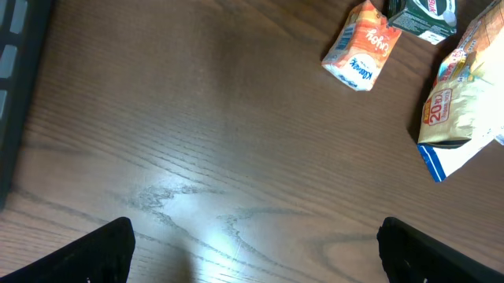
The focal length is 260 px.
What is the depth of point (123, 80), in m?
0.256
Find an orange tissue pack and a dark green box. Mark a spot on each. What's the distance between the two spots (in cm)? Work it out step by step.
Orange tissue pack: at (361, 51), depth ≈ 24.3 cm
Dark green box: at (426, 16), depth ≈ 23.7 cm
Offset across the image ≈ 6.6 cm
Depth offset = 24.3 - 23.7 = 0.6 cm
Straight-line distance = sqrt(offset across the image^2 + depth offset^2) = sqrt(6.6^2 + 0.6^2) = 6.6 cm
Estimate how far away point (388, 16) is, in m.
0.257
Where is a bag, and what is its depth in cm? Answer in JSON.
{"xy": [465, 93], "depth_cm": 24.1}
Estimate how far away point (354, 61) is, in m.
0.245
